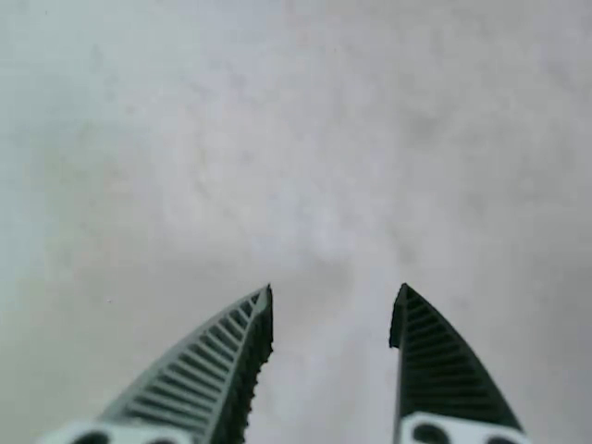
Q: distance between the spot at pixel (537,415) and the spot at pixel (389,318)?
1) 4.5 inches
2) 2.3 inches
3) 8.5 inches
4) 1.2 inches
Answer: 2
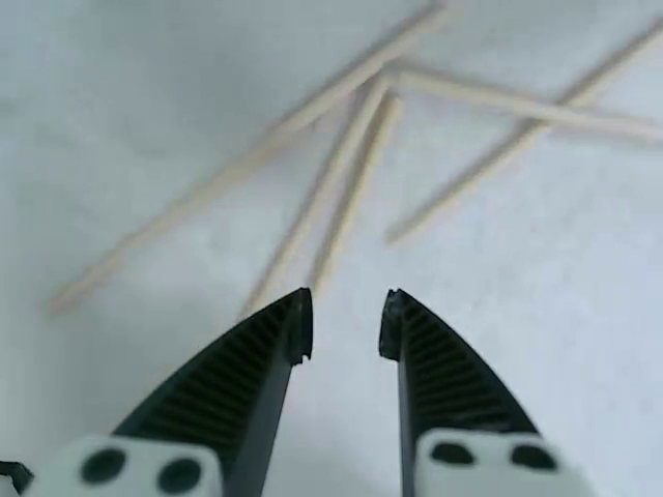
Q: distance between the spot at pixel (515,71) and the spot at pixel (409,117)?
1) 1.5 inches
2) 2.5 inches
3) 4.0 inches
4) 0.9 inches
Answer: 1
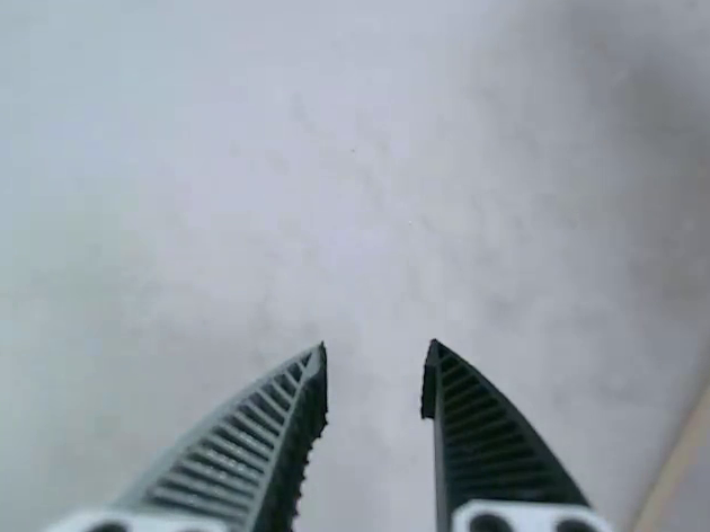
Q: distance between the spot at pixel (109,496) and the spot at pixel (619,510)?
1) 2.3 inches
2) 6.9 inches
3) 3.9 inches
Answer: 2
